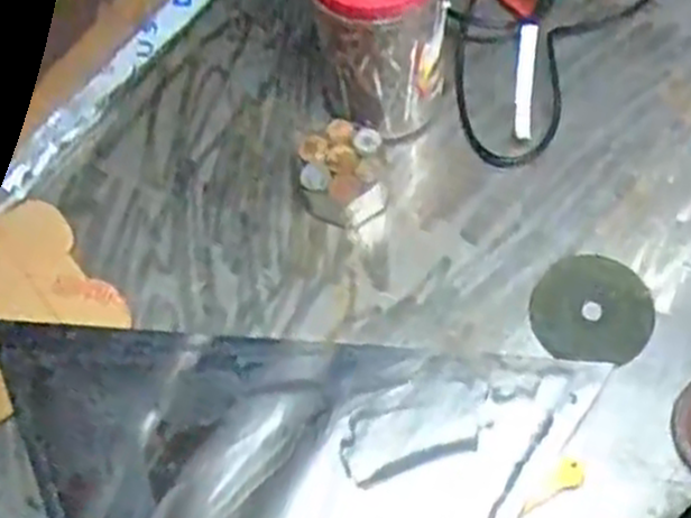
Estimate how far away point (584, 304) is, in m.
0.707
